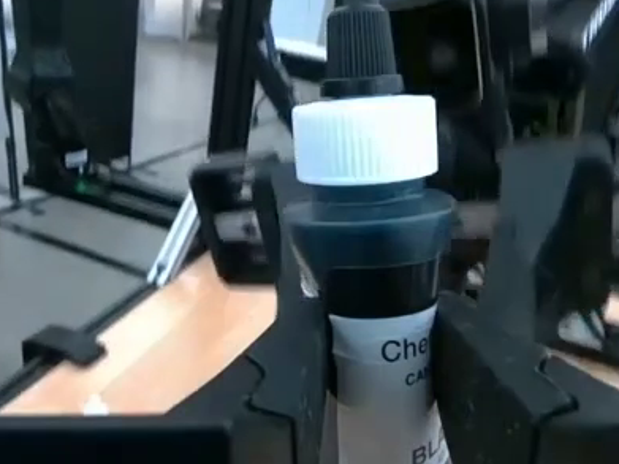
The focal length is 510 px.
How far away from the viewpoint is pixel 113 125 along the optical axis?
119.33 inches

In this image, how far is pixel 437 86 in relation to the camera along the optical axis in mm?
180

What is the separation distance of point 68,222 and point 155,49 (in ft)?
7.230

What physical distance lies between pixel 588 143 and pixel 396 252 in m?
0.086

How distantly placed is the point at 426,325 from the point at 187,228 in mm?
481

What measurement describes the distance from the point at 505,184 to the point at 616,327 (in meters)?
0.507

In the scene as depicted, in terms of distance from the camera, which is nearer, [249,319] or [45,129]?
[249,319]

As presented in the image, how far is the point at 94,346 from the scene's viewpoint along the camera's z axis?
1.359 ft

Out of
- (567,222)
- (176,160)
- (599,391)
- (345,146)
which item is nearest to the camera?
(599,391)

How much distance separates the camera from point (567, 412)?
59 mm

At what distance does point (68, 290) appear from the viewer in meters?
1.938

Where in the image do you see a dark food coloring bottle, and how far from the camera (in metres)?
[375, 277], 0.088 metres

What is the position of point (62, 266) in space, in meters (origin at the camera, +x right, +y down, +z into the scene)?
(-0.983, 0.138, 2.084)

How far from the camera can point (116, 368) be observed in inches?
15.98

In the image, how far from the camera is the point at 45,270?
2042 millimetres

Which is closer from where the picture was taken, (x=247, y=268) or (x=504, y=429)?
(x=504, y=429)

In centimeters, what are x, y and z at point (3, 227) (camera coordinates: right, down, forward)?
(-134.4, -2.2, 230.4)

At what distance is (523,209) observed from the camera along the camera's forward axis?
0.137 meters
